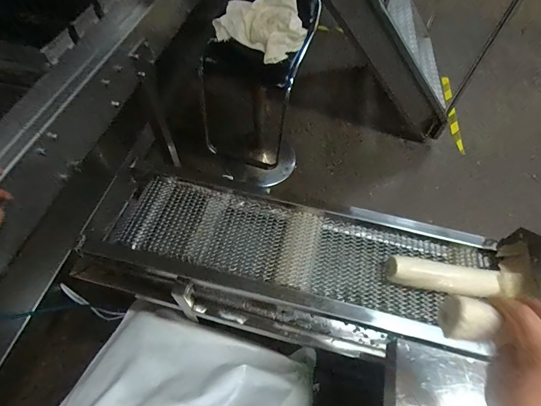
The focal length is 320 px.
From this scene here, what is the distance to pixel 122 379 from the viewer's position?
54.2 centimetres

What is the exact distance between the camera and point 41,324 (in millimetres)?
1042

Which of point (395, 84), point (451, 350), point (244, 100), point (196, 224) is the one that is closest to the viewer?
point (451, 350)

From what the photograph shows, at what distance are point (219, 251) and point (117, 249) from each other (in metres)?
0.180

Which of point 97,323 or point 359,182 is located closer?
point 97,323

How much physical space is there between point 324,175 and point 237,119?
2.518ft

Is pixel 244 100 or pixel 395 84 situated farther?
pixel 395 84

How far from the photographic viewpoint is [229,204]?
626 millimetres

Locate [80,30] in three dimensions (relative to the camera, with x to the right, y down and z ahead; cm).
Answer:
(-42.1, -38.2, 71.1)

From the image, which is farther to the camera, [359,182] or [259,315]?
[359,182]

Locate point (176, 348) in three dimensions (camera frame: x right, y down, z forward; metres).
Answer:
(-0.183, 0.282, 0.624)

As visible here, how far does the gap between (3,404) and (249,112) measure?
130.2 cm

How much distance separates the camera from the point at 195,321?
679 mm

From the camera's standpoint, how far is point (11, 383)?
3.408 ft

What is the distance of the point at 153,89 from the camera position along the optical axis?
101.5 centimetres

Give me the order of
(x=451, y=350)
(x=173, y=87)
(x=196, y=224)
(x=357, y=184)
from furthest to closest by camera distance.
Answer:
1. (x=357, y=184)
2. (x=173, y=87)
3. (x=196, y=224)
4. (x=451, y=350)

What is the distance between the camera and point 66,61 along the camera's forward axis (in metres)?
0.754

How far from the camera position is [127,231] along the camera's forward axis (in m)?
0.590

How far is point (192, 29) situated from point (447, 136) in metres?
1.606

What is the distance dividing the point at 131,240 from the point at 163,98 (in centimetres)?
68.6

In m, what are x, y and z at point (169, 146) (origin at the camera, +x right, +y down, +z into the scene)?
(-0.407, -0.227, 1.294)

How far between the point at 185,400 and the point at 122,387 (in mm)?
106

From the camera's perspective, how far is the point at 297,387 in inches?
23.66
